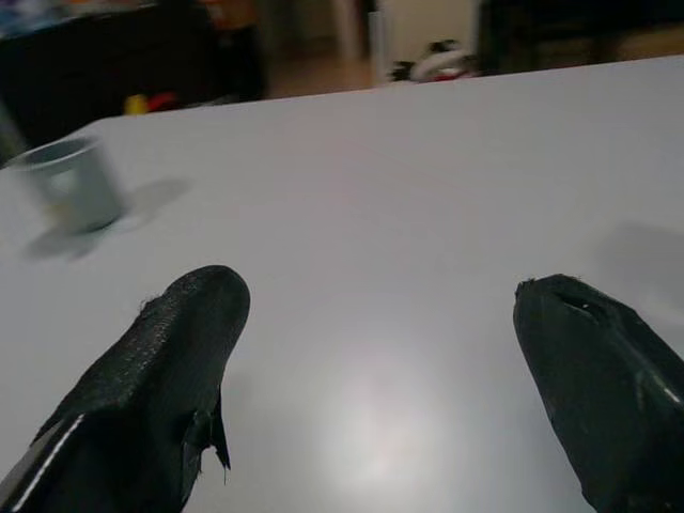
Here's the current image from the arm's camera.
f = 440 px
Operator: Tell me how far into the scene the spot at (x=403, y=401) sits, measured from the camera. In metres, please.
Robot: Roughly 0.21 metres.
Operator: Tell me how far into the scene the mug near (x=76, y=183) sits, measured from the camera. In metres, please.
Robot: Roughly 0.40 metres.
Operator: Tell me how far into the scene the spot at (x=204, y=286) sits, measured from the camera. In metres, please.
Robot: Roughly 0.08 metres.
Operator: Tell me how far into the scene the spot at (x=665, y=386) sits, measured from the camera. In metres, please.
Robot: Roughly 0.06 metres.
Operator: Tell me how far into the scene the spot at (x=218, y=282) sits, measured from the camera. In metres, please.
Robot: Roughly 0.09 metres.
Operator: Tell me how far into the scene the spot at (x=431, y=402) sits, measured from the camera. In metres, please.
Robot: Roughly 0.21 metres.
